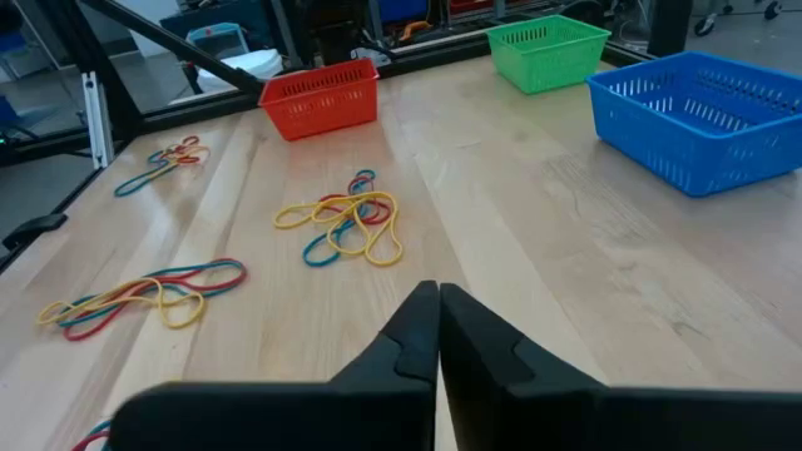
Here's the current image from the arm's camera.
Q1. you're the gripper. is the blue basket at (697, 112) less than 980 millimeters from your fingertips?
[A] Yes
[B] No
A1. [A]

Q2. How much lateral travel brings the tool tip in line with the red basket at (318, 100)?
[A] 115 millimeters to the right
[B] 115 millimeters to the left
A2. [B]

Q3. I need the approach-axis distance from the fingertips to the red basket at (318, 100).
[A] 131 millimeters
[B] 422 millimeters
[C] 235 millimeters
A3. [B]

